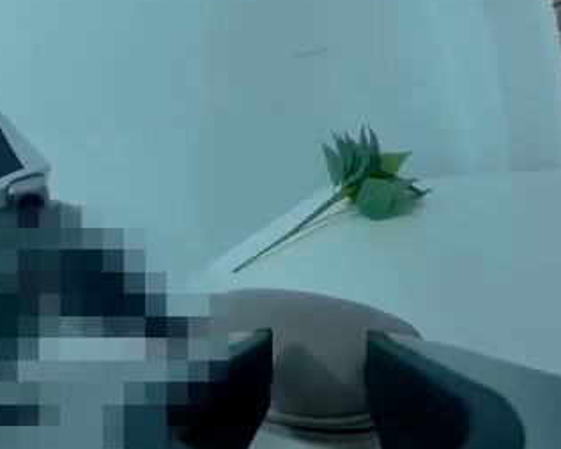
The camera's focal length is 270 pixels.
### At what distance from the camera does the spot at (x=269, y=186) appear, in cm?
Close to 67.7 cm.

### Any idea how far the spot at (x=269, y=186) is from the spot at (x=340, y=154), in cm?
That's roughly 31.1 cm.

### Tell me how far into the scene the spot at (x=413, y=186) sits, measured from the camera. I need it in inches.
Maybe 14.3 in.

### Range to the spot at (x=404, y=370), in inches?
Somewhere near 3.1 in.

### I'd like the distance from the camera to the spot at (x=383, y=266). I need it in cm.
It's roughly 25.2 cm from the lens.

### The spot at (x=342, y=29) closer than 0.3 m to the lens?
No.

